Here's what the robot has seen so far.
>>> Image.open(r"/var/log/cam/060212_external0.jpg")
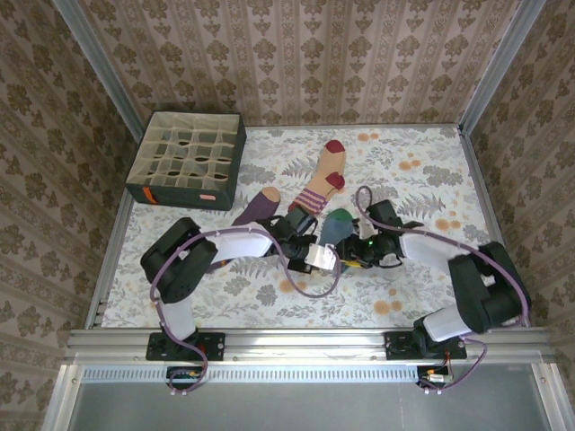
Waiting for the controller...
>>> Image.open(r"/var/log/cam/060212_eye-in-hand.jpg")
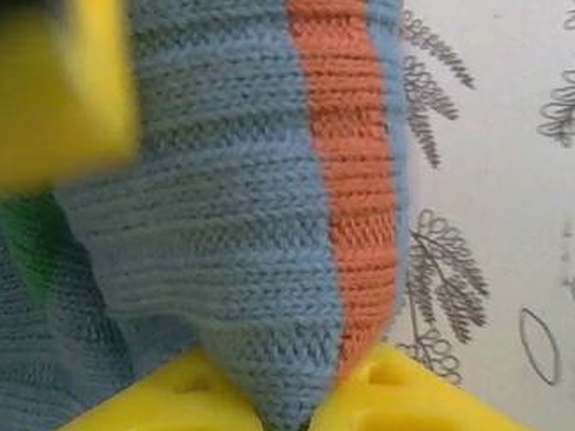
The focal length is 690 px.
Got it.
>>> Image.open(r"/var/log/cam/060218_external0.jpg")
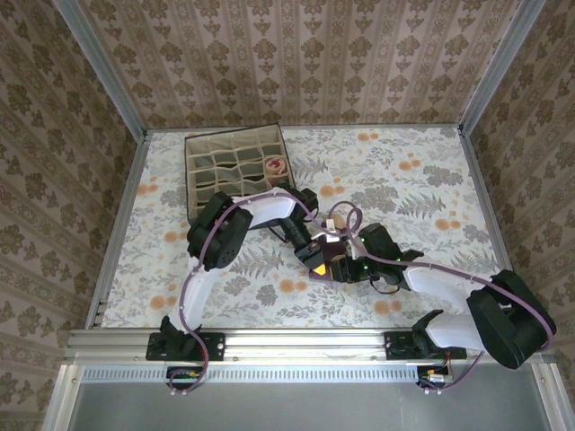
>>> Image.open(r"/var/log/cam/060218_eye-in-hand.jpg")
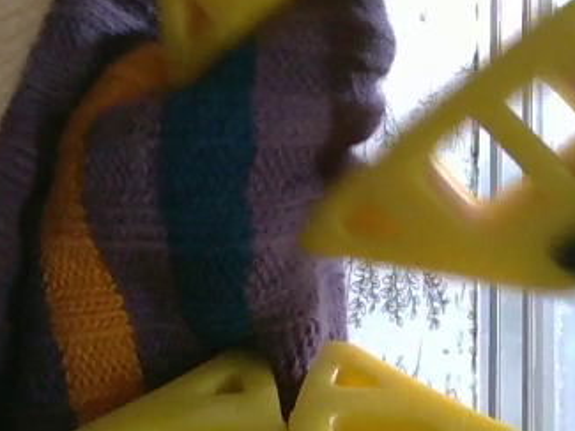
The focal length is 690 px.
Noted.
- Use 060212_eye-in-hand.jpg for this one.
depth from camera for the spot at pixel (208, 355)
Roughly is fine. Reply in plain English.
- Somewhere near 9 cm.
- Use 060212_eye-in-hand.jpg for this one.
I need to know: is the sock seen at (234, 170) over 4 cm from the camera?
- Yes
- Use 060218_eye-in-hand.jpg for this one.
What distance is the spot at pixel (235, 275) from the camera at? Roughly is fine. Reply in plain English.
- It's roughly 8 cm from the lens.
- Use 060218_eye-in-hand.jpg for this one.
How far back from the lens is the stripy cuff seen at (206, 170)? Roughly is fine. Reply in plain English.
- Around 8 cm.
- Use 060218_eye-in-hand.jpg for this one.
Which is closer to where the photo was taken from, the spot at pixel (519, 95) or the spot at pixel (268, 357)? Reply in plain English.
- Looks like the spot at pixel (519, 95).
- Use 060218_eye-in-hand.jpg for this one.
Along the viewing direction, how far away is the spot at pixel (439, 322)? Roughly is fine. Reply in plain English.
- About 21 cm from the camera.
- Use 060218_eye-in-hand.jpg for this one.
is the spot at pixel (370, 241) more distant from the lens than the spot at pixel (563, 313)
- No
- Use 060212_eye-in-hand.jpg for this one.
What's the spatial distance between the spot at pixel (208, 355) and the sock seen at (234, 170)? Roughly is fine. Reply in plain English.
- Estimated: 3 cm.
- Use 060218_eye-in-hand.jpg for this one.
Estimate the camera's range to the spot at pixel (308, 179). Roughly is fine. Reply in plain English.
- It's about 8 cm away.
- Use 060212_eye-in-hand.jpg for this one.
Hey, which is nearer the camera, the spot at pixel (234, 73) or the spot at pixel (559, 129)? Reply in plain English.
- That would be the spot at pixel (234, 73).
